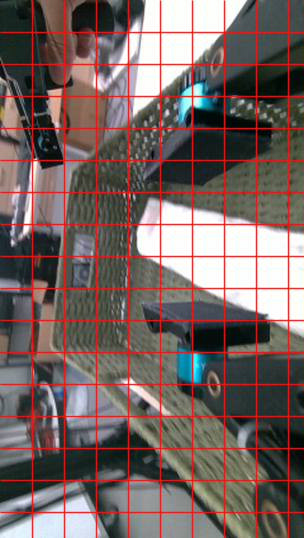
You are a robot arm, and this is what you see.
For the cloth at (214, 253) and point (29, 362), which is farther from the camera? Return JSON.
{"answer": "point (29, 362)"}
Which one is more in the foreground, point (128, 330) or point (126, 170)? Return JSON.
{"answer": "point (126, 170)"}
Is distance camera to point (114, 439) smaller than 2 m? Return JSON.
{"answer": true}
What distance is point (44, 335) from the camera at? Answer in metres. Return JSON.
{"answer_m": 2.366}
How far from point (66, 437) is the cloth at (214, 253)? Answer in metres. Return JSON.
{"answer_m": 2.629}
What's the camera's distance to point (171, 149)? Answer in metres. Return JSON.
{"answer_m": 0.083}
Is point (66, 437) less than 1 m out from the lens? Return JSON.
{"answer": false}
